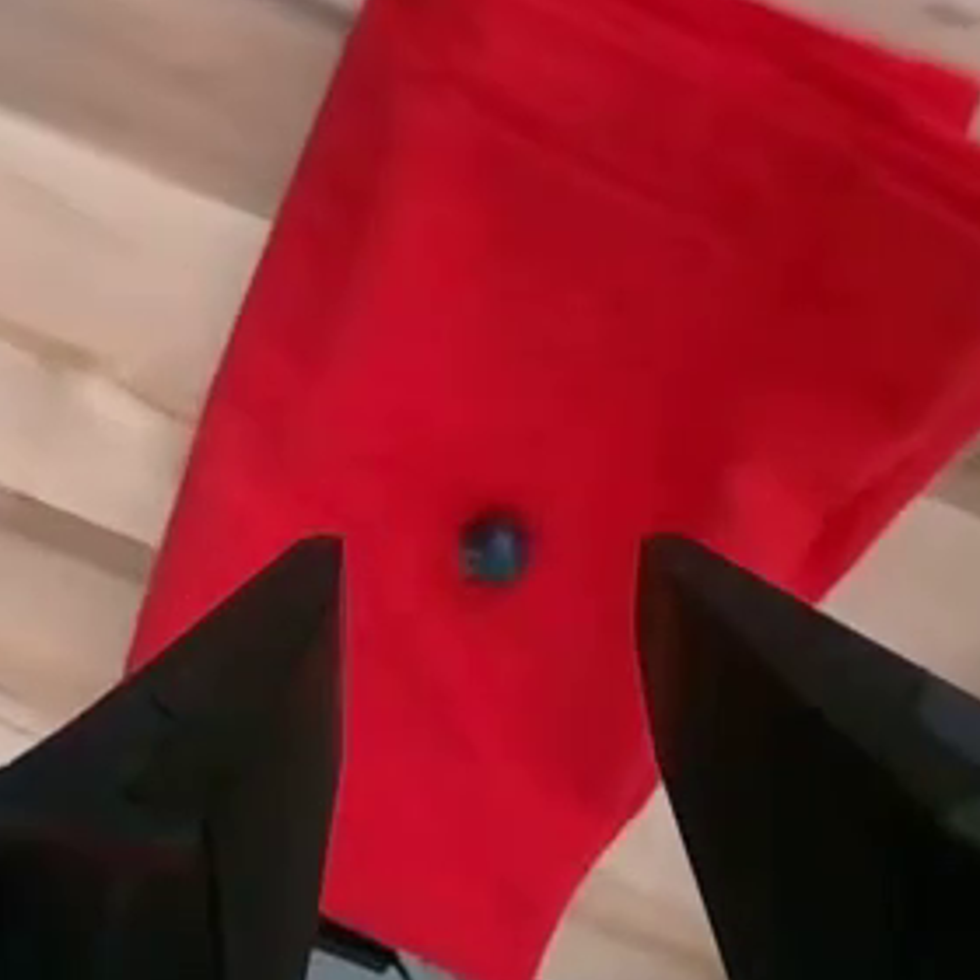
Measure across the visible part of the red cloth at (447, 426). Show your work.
Actual size ~ 12.7 cm
Opposite edges: (232, 343), (836, 576)
Size in pixels = sqrt((836 - 232)**2 + (576 - 343)**2) = 647 px
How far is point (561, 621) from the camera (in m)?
0.234
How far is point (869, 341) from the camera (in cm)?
19.7
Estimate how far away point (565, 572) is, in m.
0.229
